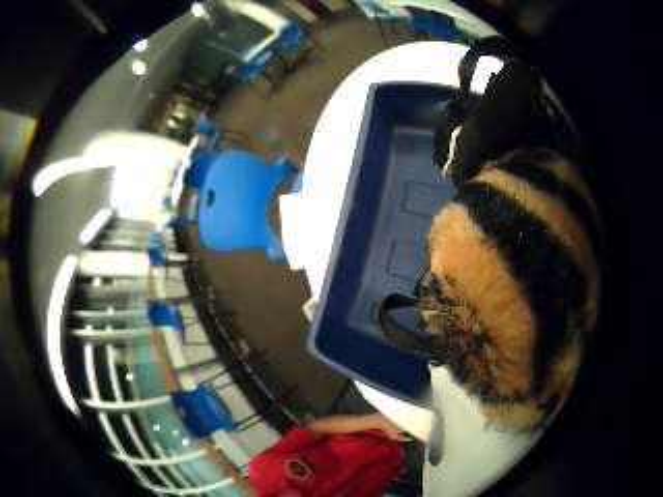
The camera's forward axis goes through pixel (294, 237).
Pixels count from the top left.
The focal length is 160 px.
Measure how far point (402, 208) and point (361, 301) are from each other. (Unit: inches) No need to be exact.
Close to 6in.
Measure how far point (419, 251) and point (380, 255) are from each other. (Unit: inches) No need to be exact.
Close to 2in.
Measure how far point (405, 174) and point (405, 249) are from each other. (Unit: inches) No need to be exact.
Close to 5in.
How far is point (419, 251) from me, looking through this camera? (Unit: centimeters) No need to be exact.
Its depth is about 19cm.
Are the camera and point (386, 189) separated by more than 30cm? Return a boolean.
false
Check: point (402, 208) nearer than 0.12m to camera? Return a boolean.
false
